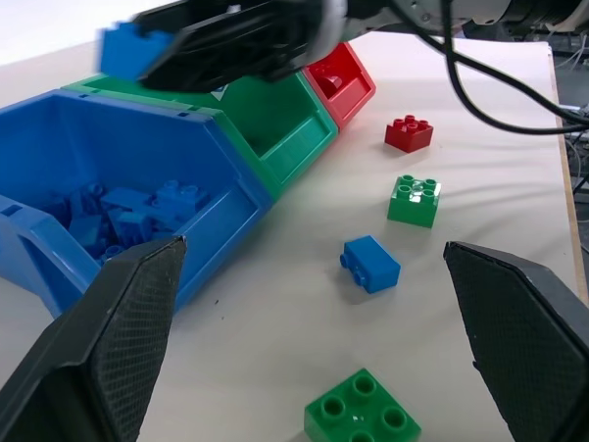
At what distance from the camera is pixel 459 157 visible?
354 mm

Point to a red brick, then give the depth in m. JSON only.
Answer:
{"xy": [408, 133], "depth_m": 0.356}

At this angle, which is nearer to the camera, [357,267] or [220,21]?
[220,21]

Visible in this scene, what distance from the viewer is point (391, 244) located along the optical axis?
10.30 inches

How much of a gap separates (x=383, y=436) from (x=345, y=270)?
0.376ft

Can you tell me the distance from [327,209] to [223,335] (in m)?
0.132

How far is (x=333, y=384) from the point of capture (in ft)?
0.590

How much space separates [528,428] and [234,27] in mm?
190

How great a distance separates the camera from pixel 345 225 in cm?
27.9

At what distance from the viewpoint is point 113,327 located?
61 mm

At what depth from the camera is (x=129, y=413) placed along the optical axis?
0.218ft

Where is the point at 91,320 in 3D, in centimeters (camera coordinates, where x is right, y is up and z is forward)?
(-3.3, -1.6, 6.1)

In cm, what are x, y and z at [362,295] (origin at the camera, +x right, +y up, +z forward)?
(3.9, -4.4, 22.5)

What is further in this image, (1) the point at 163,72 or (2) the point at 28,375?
(1) the point at 163,72

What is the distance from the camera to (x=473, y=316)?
0.088 metres

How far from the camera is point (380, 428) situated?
140 millimetres

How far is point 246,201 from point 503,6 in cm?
20.1
